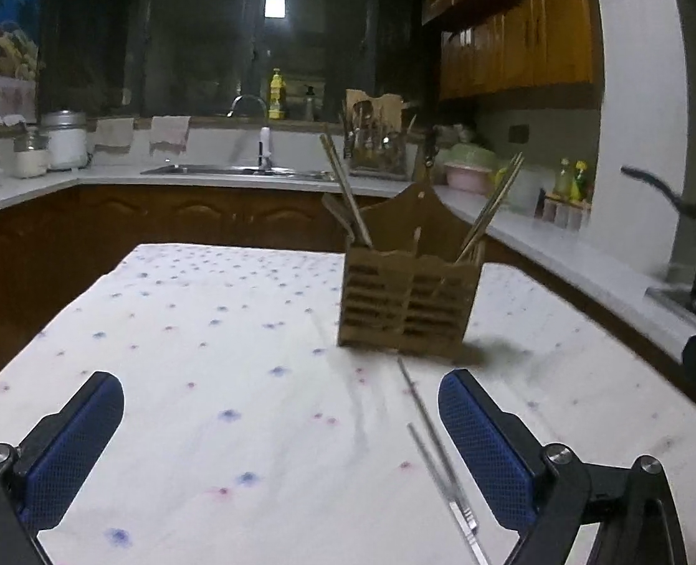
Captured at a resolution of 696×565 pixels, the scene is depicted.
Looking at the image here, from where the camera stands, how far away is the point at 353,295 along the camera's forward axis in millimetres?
407

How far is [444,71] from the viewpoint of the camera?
1.80 metres

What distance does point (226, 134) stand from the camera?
1.75m

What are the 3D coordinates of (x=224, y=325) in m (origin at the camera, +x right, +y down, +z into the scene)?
(-0.142, 0.051, 0.429)

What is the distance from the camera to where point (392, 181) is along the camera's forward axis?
5.743 ft

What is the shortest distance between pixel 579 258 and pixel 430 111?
5.049 feet

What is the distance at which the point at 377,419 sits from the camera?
316 mm

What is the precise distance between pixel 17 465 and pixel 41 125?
6.547 ft

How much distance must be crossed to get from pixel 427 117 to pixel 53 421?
2222 mm

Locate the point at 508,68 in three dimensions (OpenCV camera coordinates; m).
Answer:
(0.663, -0.802, 1.233)

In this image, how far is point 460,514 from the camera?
8.80 inches

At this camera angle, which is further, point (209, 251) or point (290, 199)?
point (290, 199)

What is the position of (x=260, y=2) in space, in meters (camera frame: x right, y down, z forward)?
(-0.412, -1.554, 1.678)

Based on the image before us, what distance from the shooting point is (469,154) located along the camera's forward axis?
1.74 meters

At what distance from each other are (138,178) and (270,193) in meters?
0.52

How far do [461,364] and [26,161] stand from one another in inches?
66.65

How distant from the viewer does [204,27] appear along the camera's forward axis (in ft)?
5.51

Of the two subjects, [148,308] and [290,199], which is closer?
[148,308]

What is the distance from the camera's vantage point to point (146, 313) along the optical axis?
42.0cm

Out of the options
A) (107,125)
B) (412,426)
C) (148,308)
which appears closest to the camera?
(412,426)

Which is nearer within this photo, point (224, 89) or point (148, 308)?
point (148, 308)

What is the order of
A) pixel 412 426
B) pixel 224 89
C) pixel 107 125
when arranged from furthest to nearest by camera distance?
pixel 224 89, pixel 107 125, pixel 412 426

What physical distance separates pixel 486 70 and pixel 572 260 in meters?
1.09
